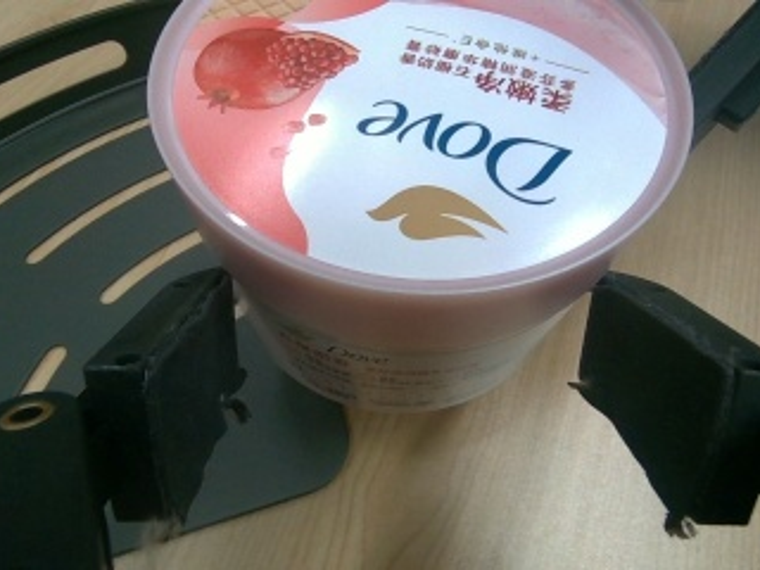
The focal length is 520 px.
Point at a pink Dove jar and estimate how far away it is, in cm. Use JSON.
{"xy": [423, 150], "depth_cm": 7.4}
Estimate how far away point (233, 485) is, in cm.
15.7
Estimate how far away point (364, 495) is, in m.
0.156
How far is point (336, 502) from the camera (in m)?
0.155
